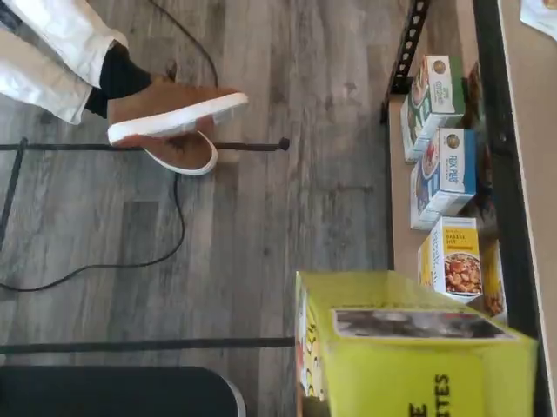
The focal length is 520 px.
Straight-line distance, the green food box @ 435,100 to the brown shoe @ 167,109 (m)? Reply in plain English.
The distance of the green food box @ 435,100 from the brown shoe @ 167,109 is about 0.55m.
